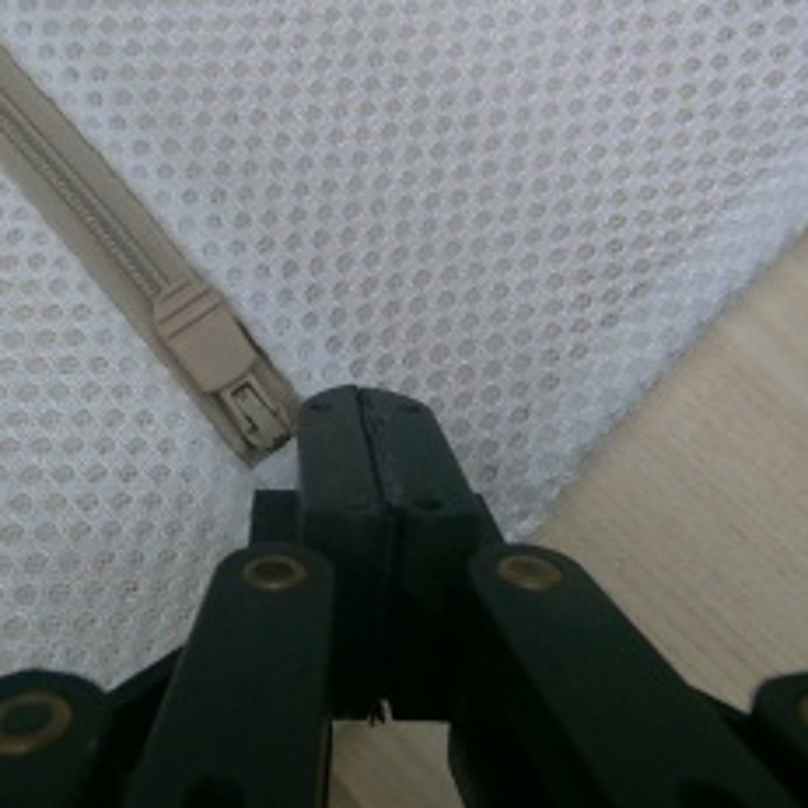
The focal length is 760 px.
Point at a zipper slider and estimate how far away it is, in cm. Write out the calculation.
Pixel: (197, 327)
Edges: (196, 386), (252, 344)
Size in the image = √((252 − 196)² + (386 − 344)²) = 70 px
Actual size ≈ 1.1 cm
Depth = focal length × actual size ÷ size in the image = 760 × 1.1 ÷ 70 = 11.9 cm
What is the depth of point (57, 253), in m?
0.119
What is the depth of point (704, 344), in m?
0.116
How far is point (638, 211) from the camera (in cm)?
11.7
